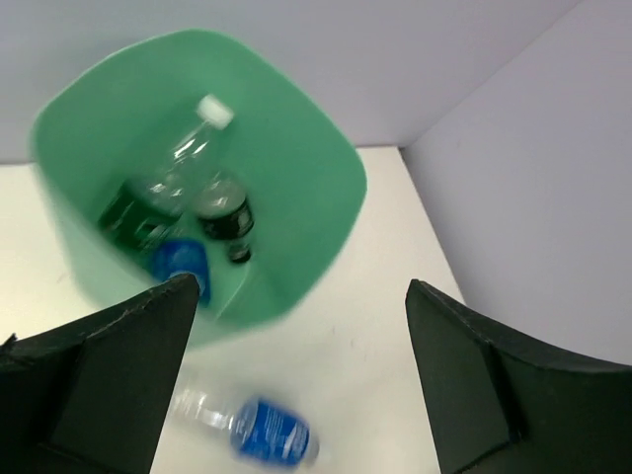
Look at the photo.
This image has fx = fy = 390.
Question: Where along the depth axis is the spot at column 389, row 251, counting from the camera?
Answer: 0.675 metres

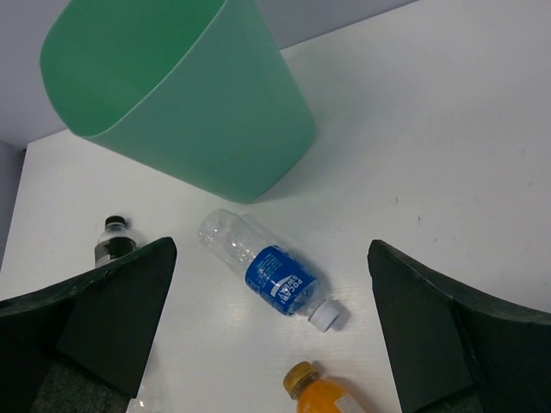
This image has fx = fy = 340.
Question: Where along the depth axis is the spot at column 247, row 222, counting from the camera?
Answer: 0.496 metres

